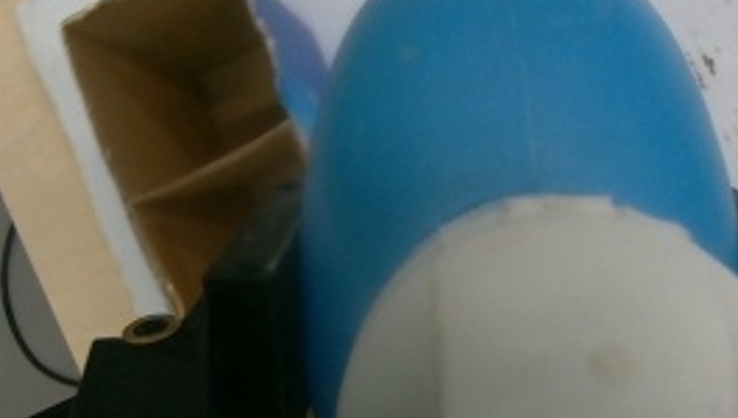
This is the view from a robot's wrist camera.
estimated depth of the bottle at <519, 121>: 71 millimeters
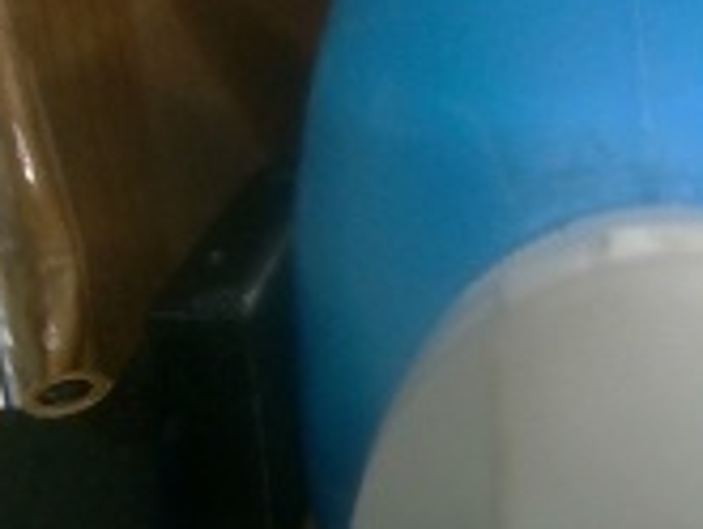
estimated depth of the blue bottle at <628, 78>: 73 millimeters
